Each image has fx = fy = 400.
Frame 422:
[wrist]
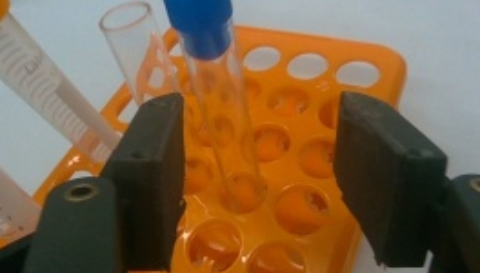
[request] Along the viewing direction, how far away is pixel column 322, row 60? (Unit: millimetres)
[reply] 187 mm
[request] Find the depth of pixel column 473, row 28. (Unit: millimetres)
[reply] 235 mm
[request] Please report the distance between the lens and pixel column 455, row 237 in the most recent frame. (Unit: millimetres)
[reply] 69 mm
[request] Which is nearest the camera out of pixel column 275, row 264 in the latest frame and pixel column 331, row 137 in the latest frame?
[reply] Pixel column 275, row 264 in the latest frame
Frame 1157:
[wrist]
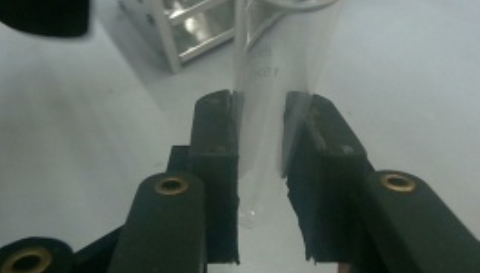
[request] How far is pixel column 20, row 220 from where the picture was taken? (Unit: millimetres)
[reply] 208 mm
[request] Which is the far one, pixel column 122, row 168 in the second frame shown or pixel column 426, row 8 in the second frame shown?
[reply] Pixel column 426, row 8 in the second frame shown
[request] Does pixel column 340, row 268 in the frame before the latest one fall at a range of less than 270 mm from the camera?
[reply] Yes
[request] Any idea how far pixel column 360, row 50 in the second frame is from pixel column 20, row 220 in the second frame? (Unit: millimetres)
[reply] 226 mm
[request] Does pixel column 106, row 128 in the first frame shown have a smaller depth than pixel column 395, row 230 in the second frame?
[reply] No
